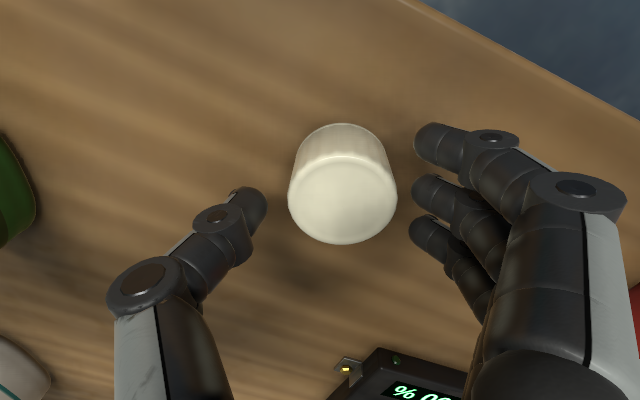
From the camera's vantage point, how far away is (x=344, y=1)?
0.384 feet

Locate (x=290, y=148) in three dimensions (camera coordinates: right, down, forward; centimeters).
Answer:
(-1.5, -2.7, 15.3)

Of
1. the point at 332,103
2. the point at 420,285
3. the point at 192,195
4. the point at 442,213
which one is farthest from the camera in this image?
the point at 420,285

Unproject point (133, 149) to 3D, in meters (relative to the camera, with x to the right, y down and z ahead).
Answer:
(-0.101, -0.027, 0.158)

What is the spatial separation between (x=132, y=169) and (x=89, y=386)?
1.003 feet

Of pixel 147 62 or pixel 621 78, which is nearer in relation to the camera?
pixel 147 62

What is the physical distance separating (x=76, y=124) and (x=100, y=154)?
18mm

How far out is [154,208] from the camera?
0.589ft

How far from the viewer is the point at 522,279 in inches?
1.98

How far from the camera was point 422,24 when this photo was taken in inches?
4.73

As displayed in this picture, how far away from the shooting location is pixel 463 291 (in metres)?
0.111

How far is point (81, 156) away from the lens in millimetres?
162

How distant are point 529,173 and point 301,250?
0.141 metres

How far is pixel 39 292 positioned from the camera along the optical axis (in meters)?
0.231

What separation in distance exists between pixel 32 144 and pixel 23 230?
0.060 meters

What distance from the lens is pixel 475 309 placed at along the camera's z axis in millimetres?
104

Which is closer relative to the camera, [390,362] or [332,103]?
[332,103]

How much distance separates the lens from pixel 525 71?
0.128m

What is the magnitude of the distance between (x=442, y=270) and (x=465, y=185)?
114 mm

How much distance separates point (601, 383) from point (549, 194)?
4.3 centimetres

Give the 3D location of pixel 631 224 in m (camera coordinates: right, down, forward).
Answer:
(0.181, 0.014, 0.170)

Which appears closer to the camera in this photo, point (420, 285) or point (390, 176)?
point (390, 176)

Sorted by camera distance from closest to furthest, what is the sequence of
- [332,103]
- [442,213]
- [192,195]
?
[442,213]
[332,103]
[192,195]
